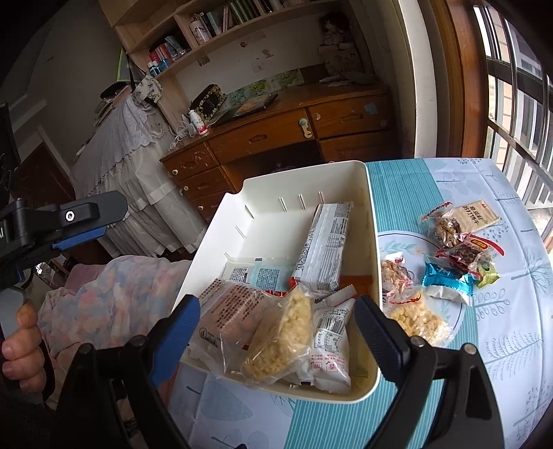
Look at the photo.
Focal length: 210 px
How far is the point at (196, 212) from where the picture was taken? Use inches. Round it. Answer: Approx. 54 in.
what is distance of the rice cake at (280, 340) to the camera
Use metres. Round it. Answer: Approx. 0.15 m.
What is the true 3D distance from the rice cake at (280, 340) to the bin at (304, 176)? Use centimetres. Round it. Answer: Approx. 27 cm.
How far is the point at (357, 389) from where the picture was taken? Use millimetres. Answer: Approx. 140 mm.
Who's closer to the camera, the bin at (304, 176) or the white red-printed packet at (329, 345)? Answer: The white red-printed packet.
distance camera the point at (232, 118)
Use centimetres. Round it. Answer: Approx. 81 cm.
